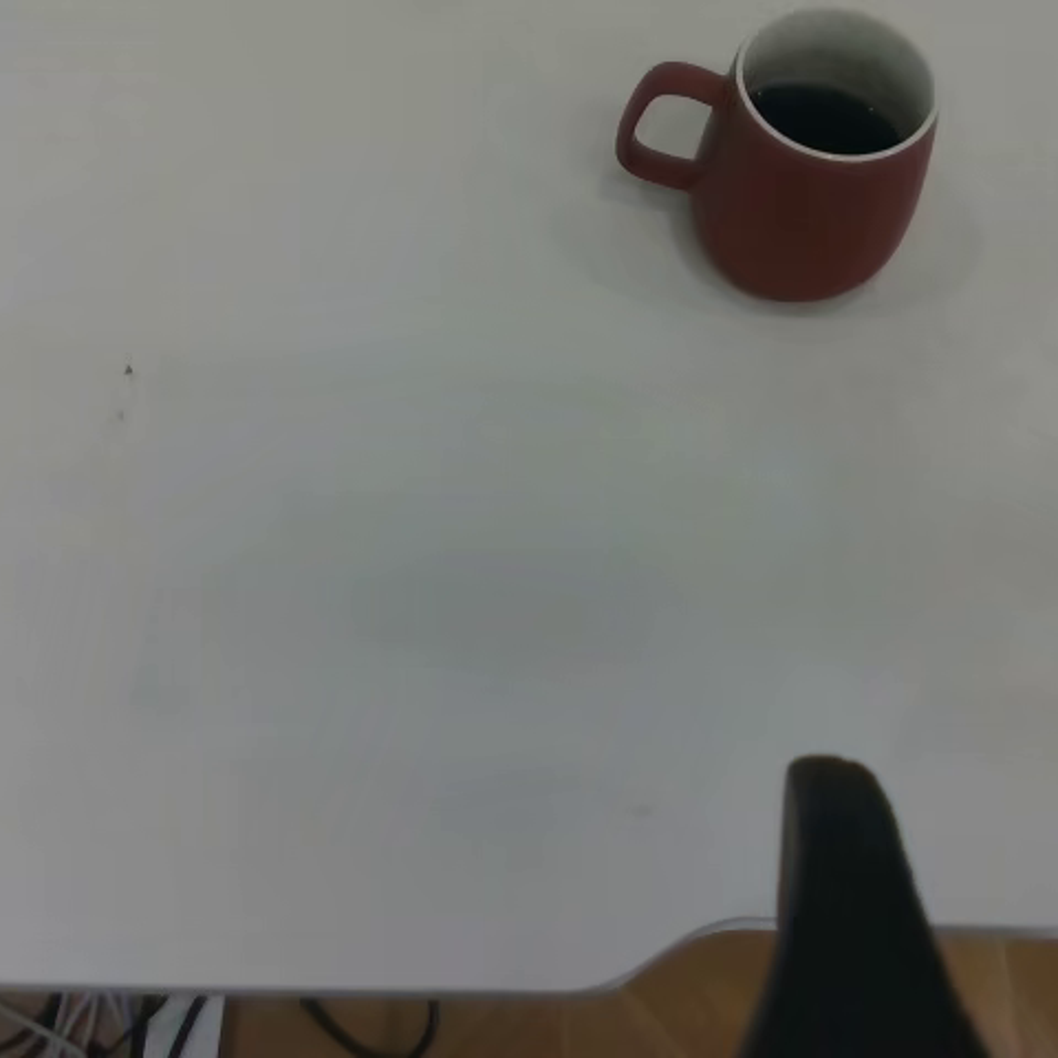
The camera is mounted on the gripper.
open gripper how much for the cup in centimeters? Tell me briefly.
11.3 cm wide.

